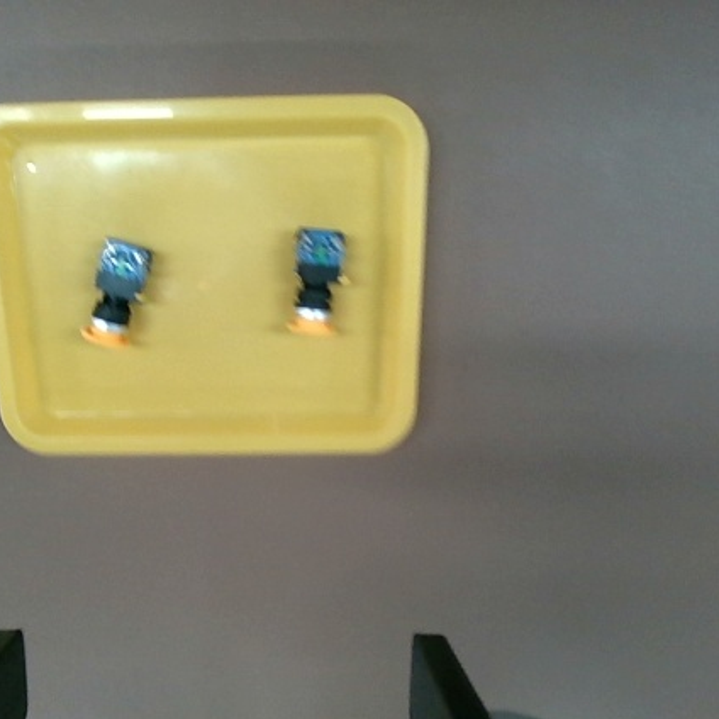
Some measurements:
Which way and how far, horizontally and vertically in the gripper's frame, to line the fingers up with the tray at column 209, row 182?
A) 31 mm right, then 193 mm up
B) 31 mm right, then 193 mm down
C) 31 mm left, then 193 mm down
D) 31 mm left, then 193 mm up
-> D
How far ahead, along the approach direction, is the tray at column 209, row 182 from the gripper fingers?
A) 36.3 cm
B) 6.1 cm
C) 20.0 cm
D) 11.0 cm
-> A
